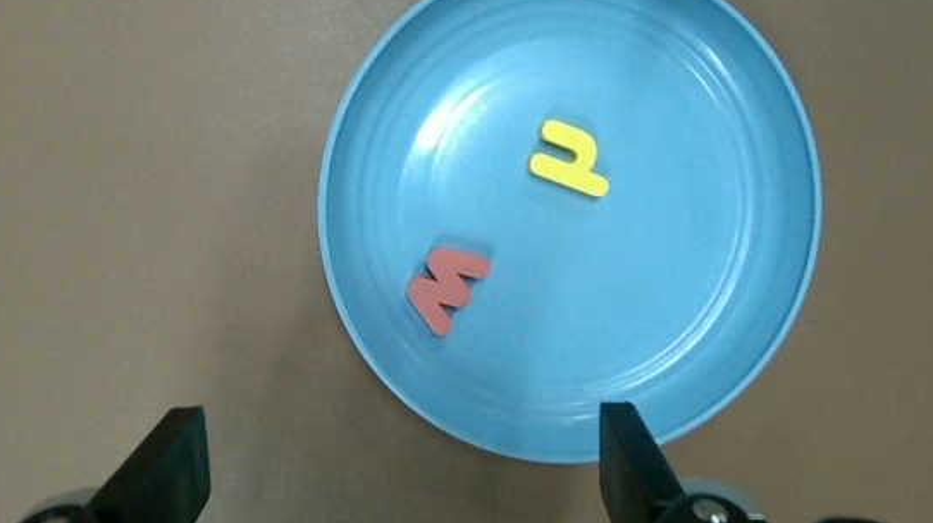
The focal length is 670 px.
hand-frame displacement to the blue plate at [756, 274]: right 13.8 cm, up 0.4 cm, forward 10.9 cm
